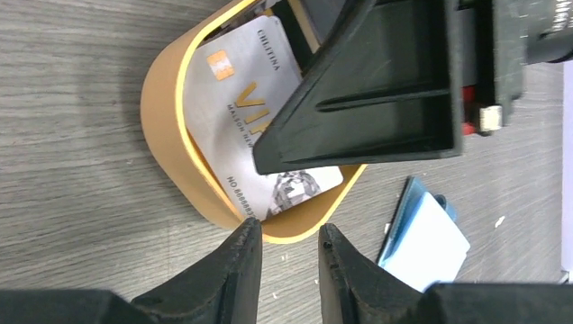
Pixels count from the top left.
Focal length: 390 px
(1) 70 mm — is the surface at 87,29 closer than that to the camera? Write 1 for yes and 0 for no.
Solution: 0
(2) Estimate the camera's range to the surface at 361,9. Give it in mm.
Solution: roughly 134 mm
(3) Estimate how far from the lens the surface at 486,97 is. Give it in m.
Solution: roughly 0.140 m
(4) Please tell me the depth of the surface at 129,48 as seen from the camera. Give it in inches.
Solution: roughly 6.6 in
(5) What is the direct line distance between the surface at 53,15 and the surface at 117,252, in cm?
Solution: roughly 9.6 cm
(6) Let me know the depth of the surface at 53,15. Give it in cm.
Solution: roughly 15.0 cm
